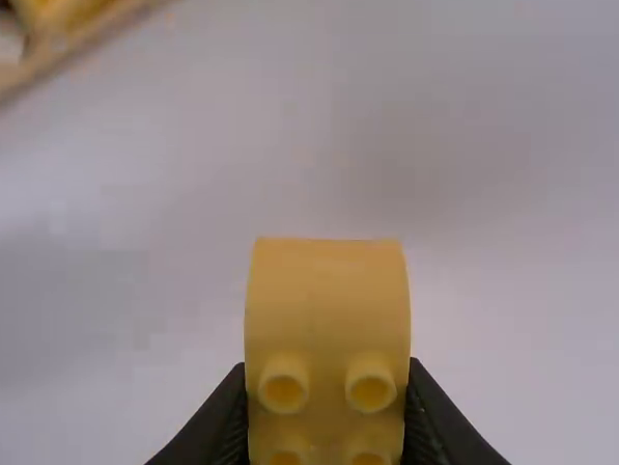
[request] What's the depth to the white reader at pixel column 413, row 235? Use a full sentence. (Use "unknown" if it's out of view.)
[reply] unknown
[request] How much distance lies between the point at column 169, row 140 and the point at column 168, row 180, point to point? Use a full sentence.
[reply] The real-world distance between the point at column 169, row 140 and the point at column 168, row 180 is approximately 0.7 inches.
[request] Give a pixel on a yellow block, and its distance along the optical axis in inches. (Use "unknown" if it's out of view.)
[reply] column 328, row 307, 3.1 inches
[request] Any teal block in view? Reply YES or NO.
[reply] NO
